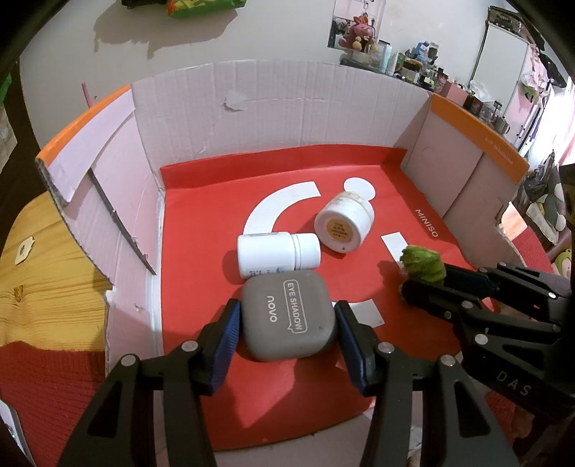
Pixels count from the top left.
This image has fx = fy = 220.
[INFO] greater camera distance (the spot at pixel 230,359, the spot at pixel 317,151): The spot at pixel 317,151
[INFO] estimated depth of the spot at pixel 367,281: 145 mm
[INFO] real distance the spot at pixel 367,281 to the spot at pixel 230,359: 103 mm
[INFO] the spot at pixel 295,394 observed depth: 98 mm
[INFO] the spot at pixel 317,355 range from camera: 112 mm
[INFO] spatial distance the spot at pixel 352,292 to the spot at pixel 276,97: 157 mm
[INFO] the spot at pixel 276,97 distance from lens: 144 mm
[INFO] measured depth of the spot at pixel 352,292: 139 mm
